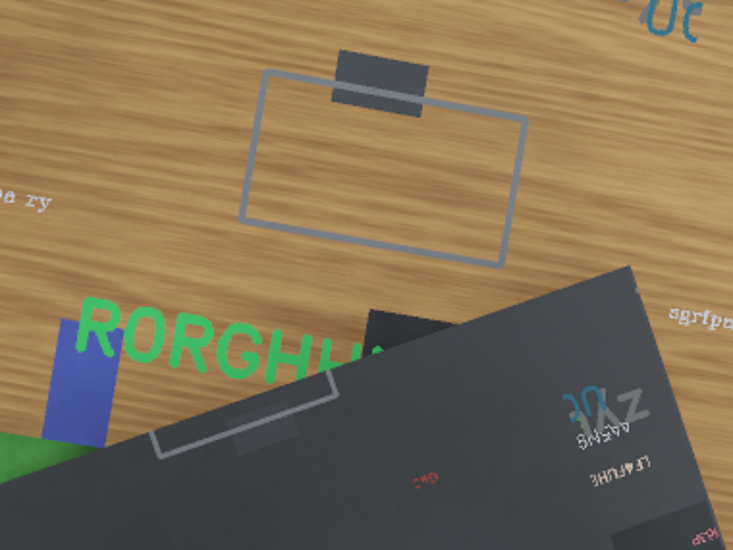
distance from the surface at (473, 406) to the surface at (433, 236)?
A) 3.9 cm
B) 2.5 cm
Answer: A
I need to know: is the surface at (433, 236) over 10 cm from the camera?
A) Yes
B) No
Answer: A
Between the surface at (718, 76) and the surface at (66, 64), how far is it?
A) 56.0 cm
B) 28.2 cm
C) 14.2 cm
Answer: C
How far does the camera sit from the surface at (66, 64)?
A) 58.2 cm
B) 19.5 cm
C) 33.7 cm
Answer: B
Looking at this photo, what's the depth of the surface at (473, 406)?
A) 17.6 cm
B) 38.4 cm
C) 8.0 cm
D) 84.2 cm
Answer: A
